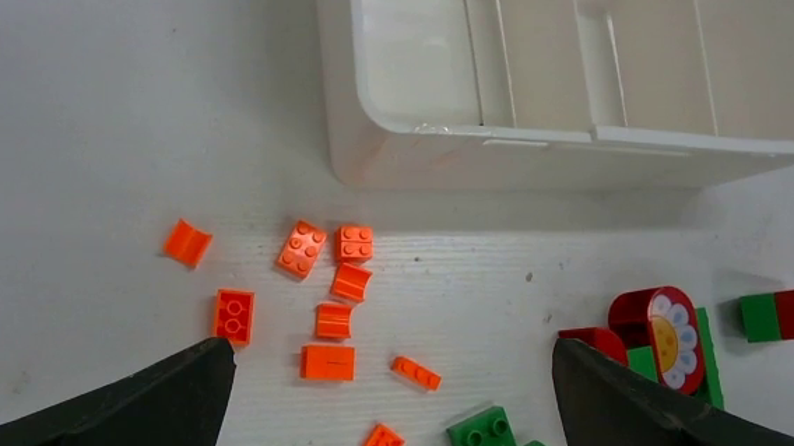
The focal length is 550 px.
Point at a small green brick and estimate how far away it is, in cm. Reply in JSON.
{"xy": [761, 325], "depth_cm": 35.6}
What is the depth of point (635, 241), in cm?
35.2
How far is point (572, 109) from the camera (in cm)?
27.1
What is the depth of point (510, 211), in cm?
31.7
